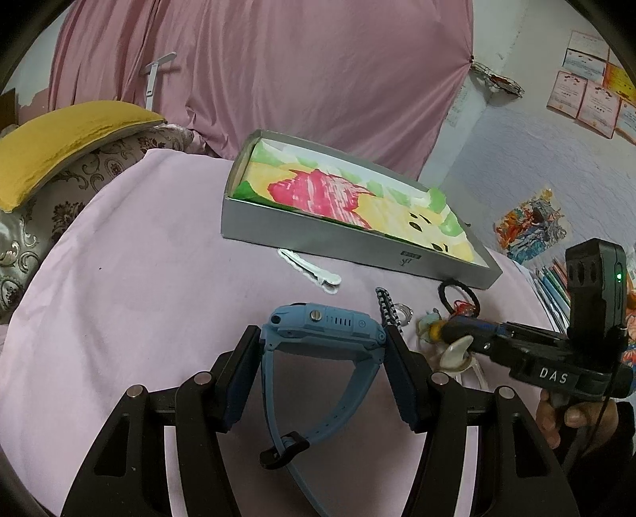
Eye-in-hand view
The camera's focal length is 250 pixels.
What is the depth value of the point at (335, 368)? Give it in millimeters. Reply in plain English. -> Measured from the camera, the point at (335, 368) is 142 mm away.
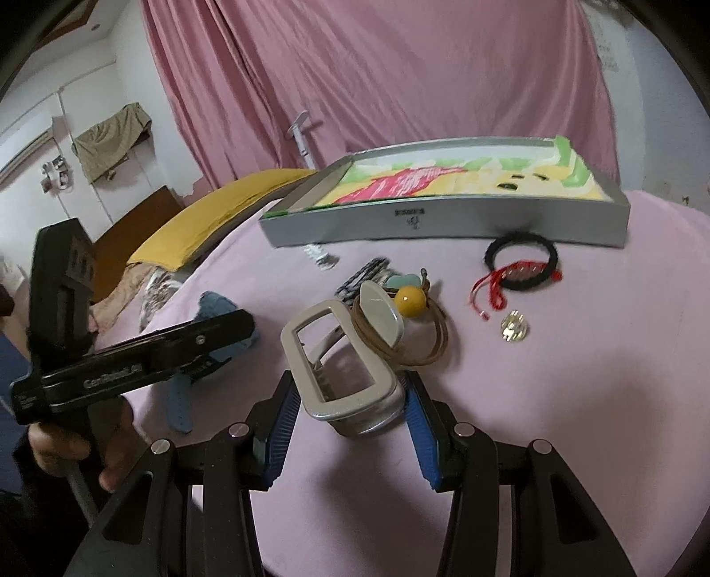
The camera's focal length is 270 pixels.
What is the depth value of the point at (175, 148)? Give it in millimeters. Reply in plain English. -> Measured from the camera, the point at (175, 148) is 1656 mm away.
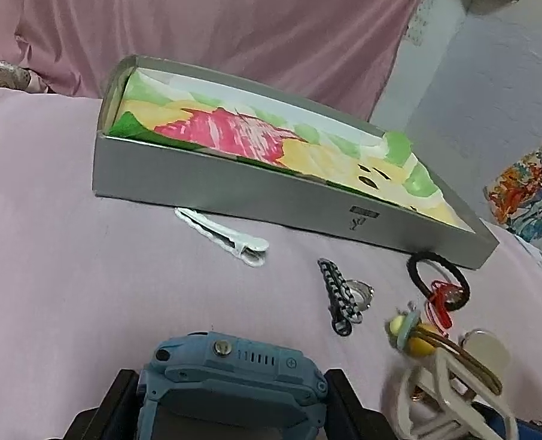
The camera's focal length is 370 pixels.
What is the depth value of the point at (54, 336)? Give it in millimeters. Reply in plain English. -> Measured from the camera, the point at (54, 336) is 113 mm away.
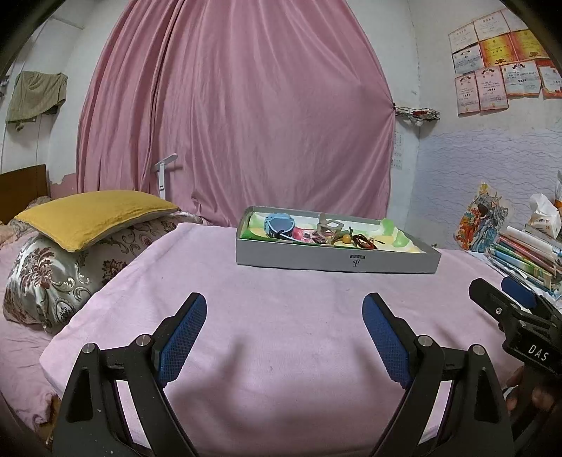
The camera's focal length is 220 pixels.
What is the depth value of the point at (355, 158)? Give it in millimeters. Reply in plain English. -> Measured from the camera, the point at (355, 158) is 1265 mm away.
